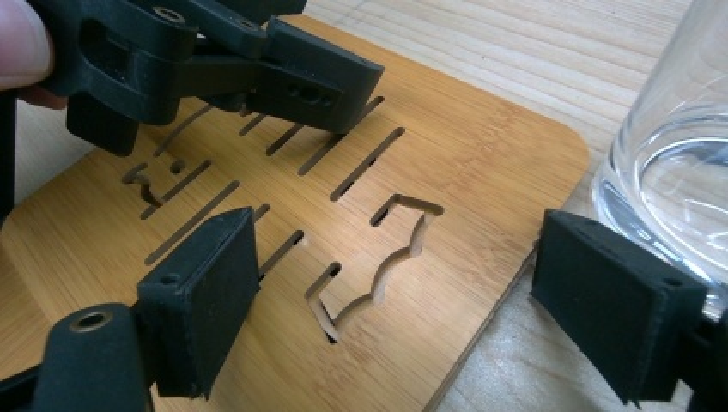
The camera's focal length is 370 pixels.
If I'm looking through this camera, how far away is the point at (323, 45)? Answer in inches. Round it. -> 4 inches.
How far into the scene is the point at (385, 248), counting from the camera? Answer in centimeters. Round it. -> 9 centimeters.
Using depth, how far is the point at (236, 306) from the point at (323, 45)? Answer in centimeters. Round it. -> 7 centimeters.
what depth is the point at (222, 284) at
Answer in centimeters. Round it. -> 7 centimeters.
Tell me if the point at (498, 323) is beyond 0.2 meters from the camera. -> No.
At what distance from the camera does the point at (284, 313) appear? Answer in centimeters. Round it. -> 9 centimeters.
